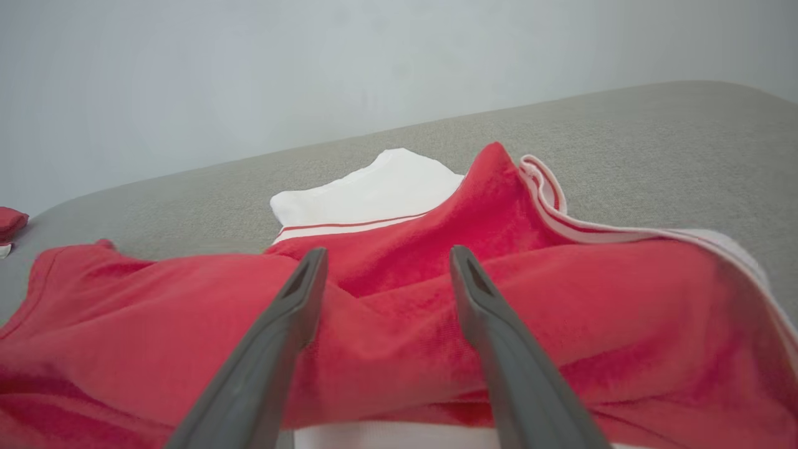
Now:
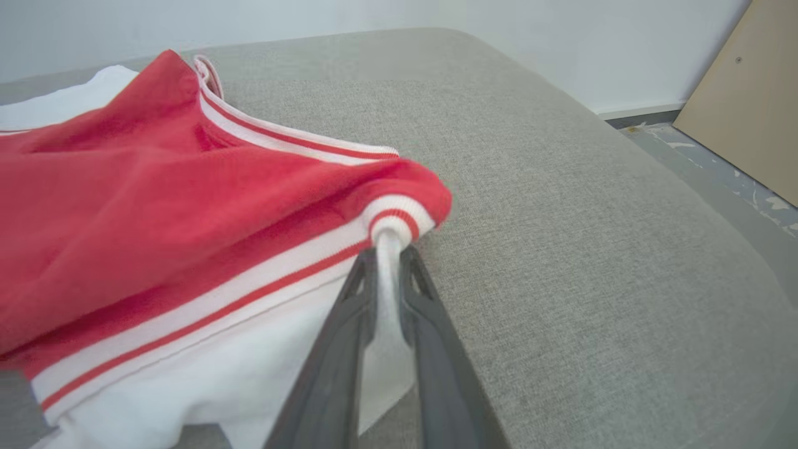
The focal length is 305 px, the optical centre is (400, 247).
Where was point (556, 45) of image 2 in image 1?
out of view
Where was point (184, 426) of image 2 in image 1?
out of view
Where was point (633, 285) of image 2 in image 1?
out of view
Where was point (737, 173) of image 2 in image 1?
out of view
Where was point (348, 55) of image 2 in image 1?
[646, 130]
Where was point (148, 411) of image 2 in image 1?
out of view
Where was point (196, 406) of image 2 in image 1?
out of view
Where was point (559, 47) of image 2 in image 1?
out of view
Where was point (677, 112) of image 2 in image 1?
out of view
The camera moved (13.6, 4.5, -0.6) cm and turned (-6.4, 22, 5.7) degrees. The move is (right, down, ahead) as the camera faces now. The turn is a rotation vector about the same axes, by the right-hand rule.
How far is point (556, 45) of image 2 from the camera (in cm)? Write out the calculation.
Same point in image 1: out of view, so can't triangulate
Depth ≈ 60.8 cm
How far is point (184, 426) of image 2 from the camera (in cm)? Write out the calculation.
Same point in image 1: out of view, so can't triangulate
Depth ≈ 10.0 cm
